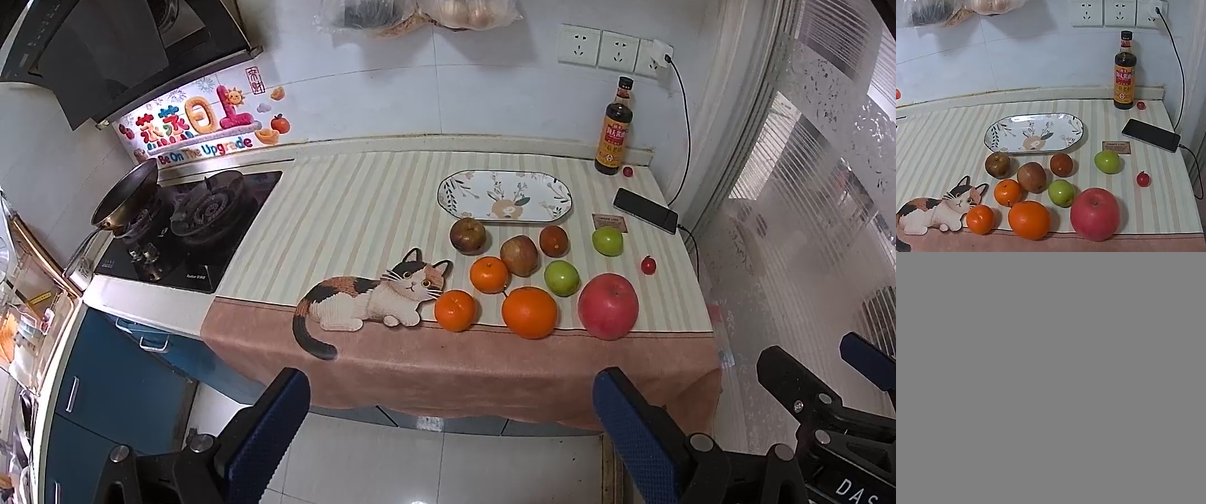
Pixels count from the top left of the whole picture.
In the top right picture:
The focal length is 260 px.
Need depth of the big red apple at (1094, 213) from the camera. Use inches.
Somewhere near 17.7 in.

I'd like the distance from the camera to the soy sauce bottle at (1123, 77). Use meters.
Roughly 0.720 m from the viewpoint.

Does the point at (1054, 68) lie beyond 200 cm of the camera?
no

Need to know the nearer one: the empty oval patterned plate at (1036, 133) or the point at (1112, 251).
the point at (1112, 251)

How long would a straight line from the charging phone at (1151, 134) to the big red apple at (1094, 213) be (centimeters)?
Around 33.5 cm.

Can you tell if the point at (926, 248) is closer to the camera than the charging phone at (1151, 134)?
yes

